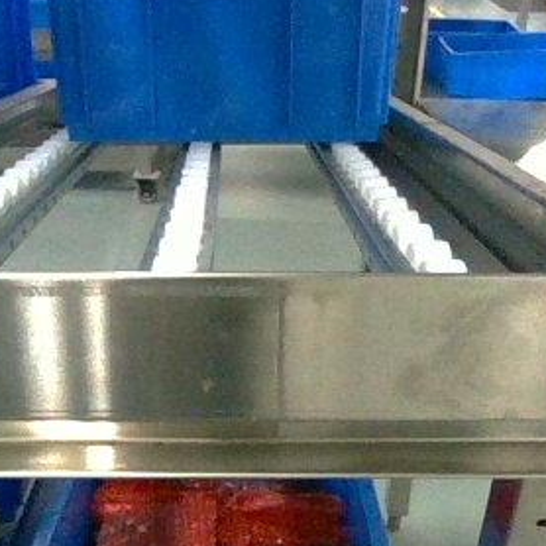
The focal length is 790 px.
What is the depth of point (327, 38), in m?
0.744
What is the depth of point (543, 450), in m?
0.356
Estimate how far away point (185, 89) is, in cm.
77.0
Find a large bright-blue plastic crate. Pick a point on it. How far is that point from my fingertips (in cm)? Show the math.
Where the fingertips would meet: pixel (305, 510), depth ~ 10.1 cm
Large bright-blue plastic crate: pixel (175, 48), depth ~ 75.3 cm
Ahead = object depth - fingertip depth = 75.3 - 10.1 = 65.2 cm
Right of the fingertips ~ -6.6 cm
Down from the fingertips ~ -29.5 cm
Straight-line distance = sqrt(ahead**2 + right**2 + down**2) = sqrt(65.2**2 + (-6.6)**2 + (-29.5)**2) = 71.9 cm
